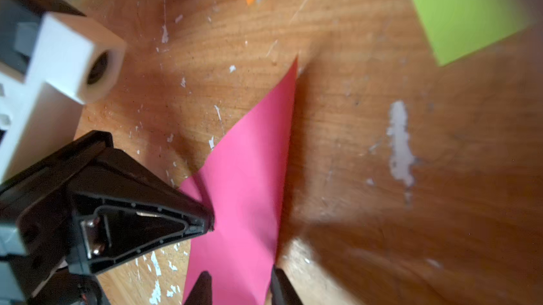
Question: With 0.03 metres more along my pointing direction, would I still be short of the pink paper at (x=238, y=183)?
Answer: Yes.

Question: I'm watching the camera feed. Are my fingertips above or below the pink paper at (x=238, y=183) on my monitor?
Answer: Below.

